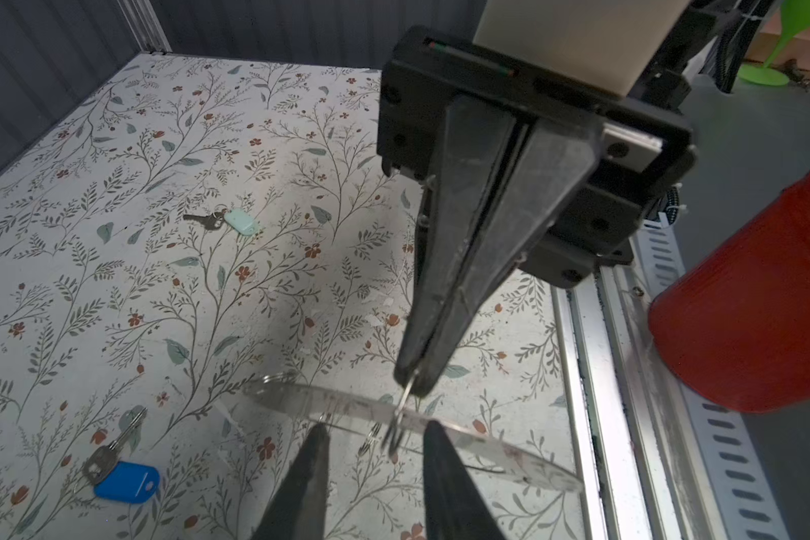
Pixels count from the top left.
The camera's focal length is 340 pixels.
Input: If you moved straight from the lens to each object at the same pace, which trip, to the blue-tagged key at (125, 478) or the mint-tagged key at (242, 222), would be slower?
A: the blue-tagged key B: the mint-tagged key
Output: B
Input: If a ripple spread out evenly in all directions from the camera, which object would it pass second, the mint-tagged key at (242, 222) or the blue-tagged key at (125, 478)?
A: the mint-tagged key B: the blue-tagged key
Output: A
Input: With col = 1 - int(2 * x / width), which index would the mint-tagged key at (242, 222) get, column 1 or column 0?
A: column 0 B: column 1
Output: B
